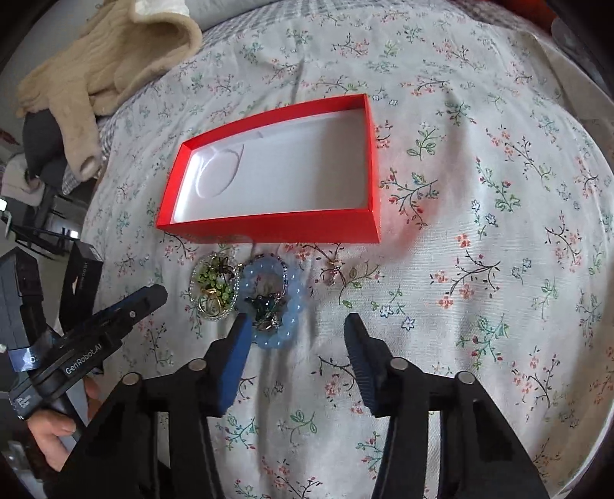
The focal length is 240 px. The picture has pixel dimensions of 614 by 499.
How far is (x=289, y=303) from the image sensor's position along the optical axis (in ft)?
0.573

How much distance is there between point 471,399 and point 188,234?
227 millimetres

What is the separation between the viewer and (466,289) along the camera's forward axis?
5.33 inches

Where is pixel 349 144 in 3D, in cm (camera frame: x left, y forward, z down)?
(-3.2, 14.1, -7.6)

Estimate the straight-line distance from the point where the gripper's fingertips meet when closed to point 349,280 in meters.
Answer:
0.053

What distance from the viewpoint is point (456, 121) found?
0.154m

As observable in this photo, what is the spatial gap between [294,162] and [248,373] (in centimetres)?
17.0

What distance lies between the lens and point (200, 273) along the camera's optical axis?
212 mm

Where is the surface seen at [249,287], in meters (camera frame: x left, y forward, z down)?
(0.043, 0.197, 0.024)

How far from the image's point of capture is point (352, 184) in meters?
0.134

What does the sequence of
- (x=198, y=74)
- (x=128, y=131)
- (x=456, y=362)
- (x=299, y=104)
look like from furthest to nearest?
(x=128, y=131) > (x=198, y=74) > (x=299, y=104) > (x=456, y=362)

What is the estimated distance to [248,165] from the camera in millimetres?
181

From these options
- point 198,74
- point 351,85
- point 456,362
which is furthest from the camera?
point 198,74

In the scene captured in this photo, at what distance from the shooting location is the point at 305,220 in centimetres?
13.5

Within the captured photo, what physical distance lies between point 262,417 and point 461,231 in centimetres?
20.9

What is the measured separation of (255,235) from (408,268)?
11.4 cm

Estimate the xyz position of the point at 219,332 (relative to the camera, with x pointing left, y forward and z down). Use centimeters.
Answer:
(7.4, 19.9, 6.6)

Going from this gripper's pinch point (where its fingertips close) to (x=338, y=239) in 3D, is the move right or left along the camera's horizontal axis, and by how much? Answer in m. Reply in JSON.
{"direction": "right", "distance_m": 0.025}

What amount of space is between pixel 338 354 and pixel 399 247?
8.6cm

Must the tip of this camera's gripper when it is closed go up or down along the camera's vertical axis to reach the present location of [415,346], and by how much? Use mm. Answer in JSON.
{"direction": "down", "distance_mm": 22}

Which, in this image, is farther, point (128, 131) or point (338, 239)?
point (128, 131)

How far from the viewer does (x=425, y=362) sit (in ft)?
0.433

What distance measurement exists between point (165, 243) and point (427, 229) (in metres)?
0.261

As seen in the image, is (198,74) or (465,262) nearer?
(465,262)

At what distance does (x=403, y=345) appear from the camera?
14.1 centimetres

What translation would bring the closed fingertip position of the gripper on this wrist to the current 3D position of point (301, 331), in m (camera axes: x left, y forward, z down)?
(0.001, 0.039, 0.016)

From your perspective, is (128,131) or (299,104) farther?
(128,131)
